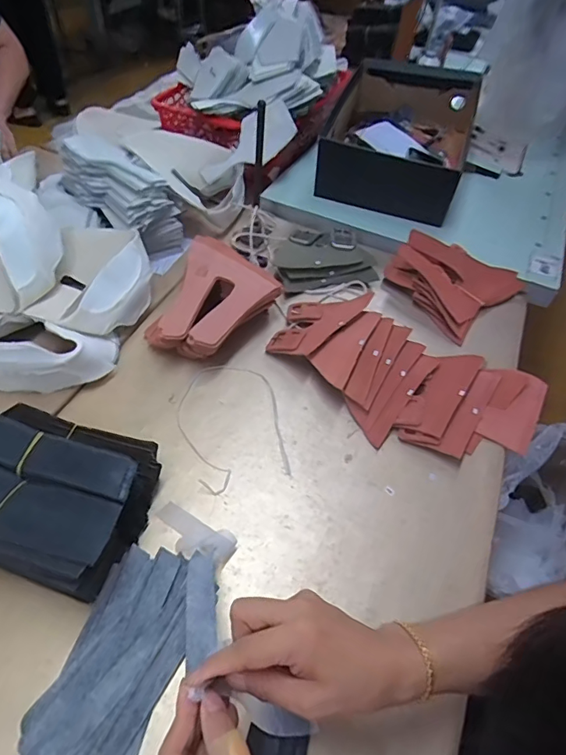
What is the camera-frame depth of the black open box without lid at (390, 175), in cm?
90.9
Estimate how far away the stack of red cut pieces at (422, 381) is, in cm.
63.0
